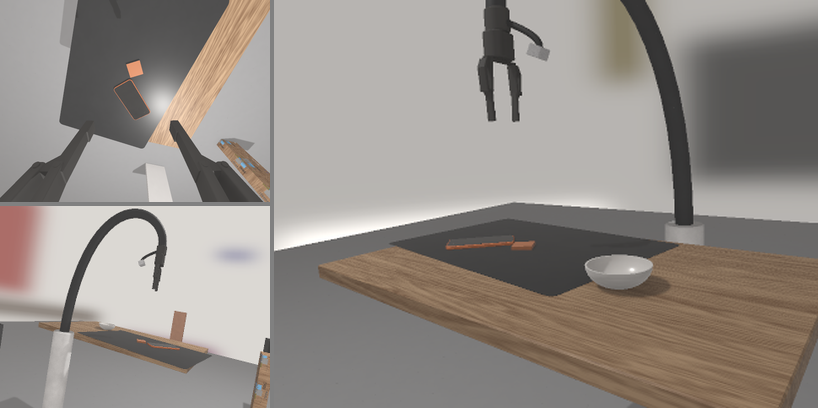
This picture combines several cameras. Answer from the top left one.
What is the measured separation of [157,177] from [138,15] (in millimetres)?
1777

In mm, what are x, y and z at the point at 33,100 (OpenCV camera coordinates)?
(-1136, -12, 1289)

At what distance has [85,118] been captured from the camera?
475mm

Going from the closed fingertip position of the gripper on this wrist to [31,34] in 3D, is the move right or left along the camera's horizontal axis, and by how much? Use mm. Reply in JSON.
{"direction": "left", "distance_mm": 920}

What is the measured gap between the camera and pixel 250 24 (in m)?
0.337

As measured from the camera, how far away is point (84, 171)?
1.784m

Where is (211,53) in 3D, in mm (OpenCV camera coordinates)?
(247, -153, 370)

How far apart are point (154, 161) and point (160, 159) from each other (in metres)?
0.094

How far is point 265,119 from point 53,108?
8.205 ft

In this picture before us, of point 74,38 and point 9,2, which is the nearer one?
point 74,38

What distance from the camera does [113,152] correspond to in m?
1.616

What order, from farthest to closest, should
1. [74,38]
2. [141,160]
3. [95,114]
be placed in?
[141,160]
[95,114]
[74,38]

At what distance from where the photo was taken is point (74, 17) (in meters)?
0.971

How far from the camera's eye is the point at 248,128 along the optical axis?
1.425 meters

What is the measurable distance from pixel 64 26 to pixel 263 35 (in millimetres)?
1753

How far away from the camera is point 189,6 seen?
321 mm

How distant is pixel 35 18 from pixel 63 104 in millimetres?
1054

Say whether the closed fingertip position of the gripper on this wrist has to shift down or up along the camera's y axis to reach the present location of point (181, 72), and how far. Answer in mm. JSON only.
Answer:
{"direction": "up", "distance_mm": 130}

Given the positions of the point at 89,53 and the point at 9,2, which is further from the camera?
the point at 9,2

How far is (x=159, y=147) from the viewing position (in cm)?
156.3

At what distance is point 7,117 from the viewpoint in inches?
54.56

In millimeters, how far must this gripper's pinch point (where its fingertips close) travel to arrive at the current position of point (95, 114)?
361

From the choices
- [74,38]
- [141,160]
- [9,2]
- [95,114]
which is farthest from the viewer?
[141,160]

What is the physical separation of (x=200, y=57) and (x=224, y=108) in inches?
49.92

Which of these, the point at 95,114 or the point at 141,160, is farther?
the point at 141,160

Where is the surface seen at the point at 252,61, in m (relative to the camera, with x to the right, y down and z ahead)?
(1.131, -0.380, 1.103)

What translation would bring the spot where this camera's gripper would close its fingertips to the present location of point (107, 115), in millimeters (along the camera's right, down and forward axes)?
(-108, 31, 324)
